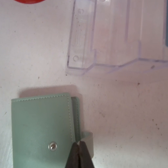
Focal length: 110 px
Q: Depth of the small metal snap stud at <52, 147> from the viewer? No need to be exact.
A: About 11 cm.
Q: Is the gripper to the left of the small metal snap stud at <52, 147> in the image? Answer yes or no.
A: no
